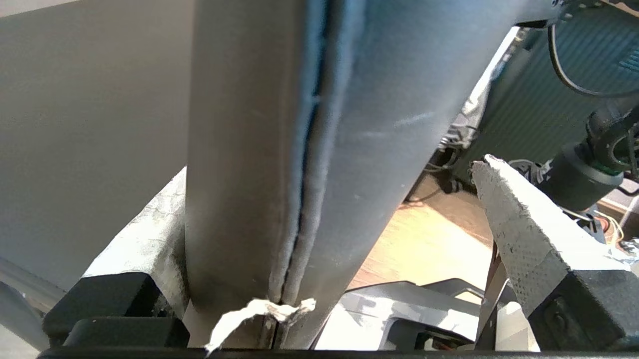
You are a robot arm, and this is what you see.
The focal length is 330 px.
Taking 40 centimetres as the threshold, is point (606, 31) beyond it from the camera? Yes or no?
Yes.
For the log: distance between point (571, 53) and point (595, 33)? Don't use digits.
Four centimetres.
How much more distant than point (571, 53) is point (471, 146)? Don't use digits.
Seventeen centimetres.
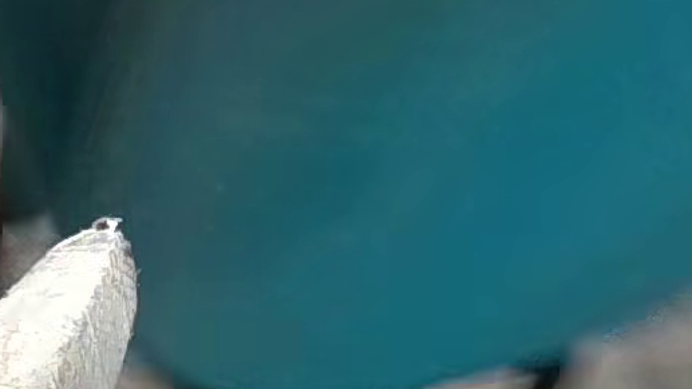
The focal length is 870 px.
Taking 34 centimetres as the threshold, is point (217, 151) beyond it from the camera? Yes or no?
No.
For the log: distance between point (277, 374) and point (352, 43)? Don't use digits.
Sixteen centimetres.
